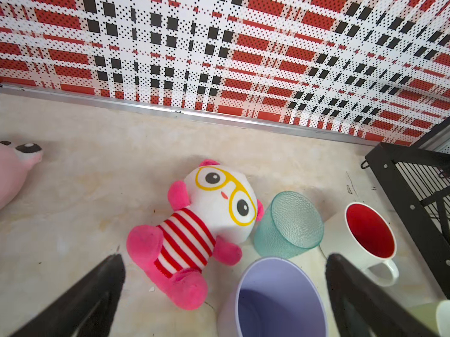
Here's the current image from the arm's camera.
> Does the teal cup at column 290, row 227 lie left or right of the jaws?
Right
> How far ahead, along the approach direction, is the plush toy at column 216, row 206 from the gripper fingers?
16.2 cm
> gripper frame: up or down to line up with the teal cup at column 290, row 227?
Down
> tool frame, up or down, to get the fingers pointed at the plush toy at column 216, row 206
Down
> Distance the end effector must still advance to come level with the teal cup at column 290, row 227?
13.9 cm
